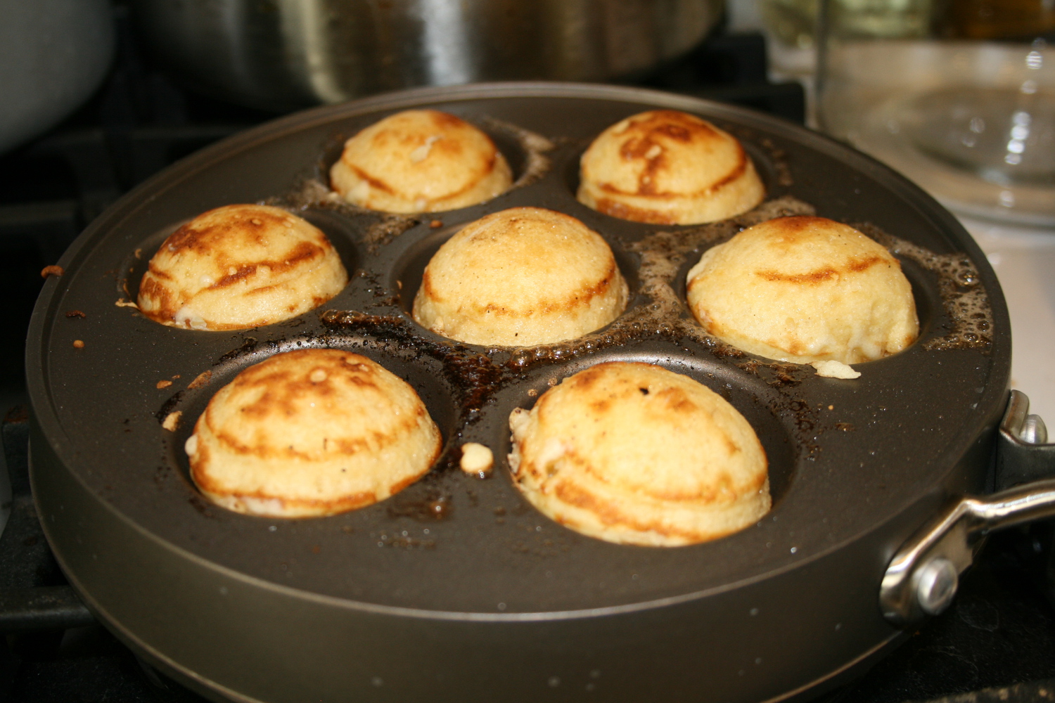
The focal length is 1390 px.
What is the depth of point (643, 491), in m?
0.28
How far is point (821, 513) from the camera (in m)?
0.27
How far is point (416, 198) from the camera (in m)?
0.39
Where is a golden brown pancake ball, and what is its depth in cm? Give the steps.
Position in the image: (641, 456)
Edges: (514, 433), (767, 481)
Apparent size = √((767 − 514)² + (481 − 433)²) = 258 px
True size ≈ 5.3 cm
Depth = focal length × true size / apparent size = 1390 × 5.3 / 258 = 28.6 cm
